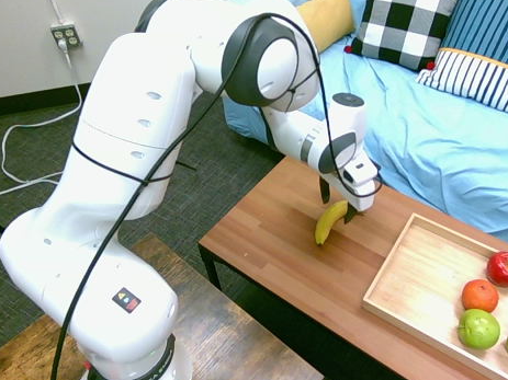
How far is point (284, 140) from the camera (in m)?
0.906
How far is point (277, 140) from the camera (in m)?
0.915
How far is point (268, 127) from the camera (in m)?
0.897
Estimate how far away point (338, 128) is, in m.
0.879
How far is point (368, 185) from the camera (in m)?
0.986
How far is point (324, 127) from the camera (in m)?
0.884
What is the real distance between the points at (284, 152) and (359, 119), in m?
0.168
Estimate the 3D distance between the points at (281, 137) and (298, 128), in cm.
4.1
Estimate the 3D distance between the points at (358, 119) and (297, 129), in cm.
12.5
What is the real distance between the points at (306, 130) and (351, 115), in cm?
9.5
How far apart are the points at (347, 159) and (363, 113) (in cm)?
10.1
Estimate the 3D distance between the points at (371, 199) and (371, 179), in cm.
5.2
